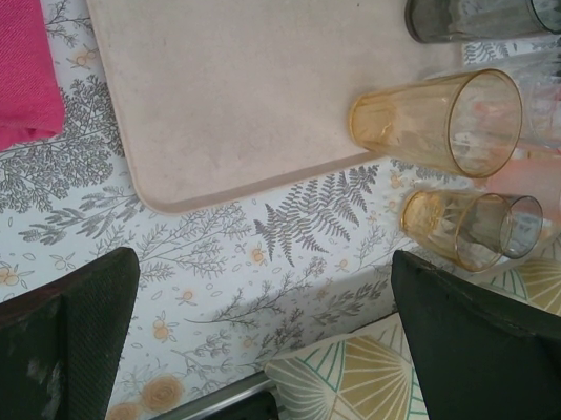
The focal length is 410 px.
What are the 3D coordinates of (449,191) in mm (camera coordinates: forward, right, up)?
(457, 184, 20)

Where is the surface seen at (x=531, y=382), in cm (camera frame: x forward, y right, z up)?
(7.4, 4.4, -3.0)

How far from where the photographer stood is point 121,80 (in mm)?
322

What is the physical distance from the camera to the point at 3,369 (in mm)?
71

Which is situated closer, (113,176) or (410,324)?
(410,324)

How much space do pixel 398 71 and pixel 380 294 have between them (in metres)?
0.257

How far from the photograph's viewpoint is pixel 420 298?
4.86 inches

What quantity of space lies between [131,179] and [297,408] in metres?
0.249

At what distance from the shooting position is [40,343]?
8.2 cm

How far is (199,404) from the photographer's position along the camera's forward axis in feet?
1.381

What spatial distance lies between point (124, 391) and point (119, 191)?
0.629 ft

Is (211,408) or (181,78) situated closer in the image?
(181,78)

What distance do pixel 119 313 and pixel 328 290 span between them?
14.11 inches

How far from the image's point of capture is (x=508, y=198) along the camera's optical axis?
0.460m

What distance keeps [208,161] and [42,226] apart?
0.147 m

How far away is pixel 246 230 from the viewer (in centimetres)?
40.5

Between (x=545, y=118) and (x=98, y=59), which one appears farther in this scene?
(x=545, y=118)

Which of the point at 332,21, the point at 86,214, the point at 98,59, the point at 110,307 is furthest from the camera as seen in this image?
the point at 332,21

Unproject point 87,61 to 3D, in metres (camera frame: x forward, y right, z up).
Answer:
(0.311, -0.151, 0.116)

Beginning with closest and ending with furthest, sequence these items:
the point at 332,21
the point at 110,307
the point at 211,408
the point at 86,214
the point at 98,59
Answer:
the point at 110,307, the point at 98,59, the point at 86,214, the point at 332,21, the point at 211,408

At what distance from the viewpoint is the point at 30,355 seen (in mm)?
79

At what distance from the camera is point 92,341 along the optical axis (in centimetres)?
10.8

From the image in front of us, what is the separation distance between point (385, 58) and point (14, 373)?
1.428 feet
